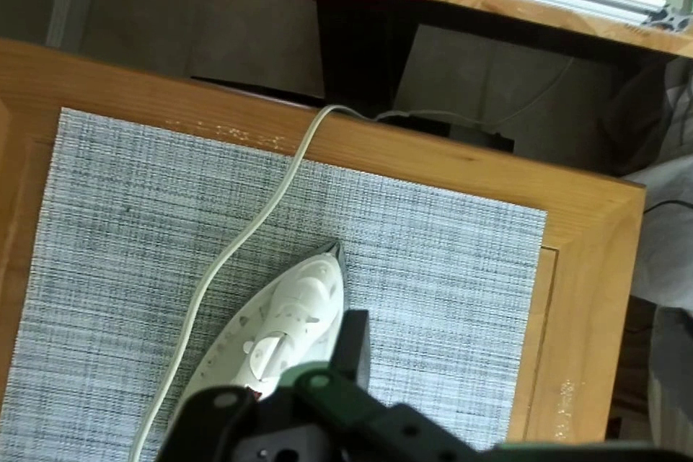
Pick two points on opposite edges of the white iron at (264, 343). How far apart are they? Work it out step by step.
Actual size ≈ 16.2 cm
Edges: (180, 397), (344, 292)
Apparent size = √((344 − 180)² + (397 − 292)²) = 195 px
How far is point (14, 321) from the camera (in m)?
0.461
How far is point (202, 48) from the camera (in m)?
1.116
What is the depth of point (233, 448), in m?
0.096
